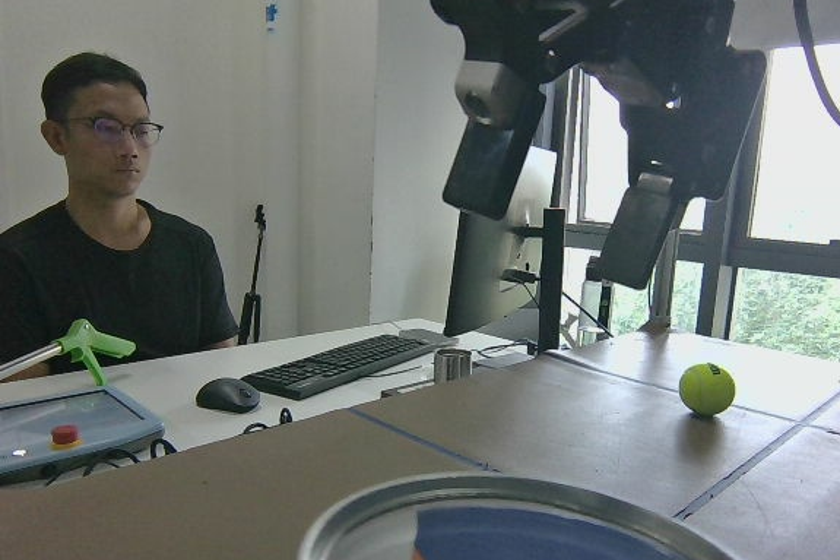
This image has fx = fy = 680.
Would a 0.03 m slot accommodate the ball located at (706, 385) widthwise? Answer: no
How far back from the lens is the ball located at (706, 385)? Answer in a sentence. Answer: In camera coordinates, the ball located at (706, 385) has a depth of 0.833 m.
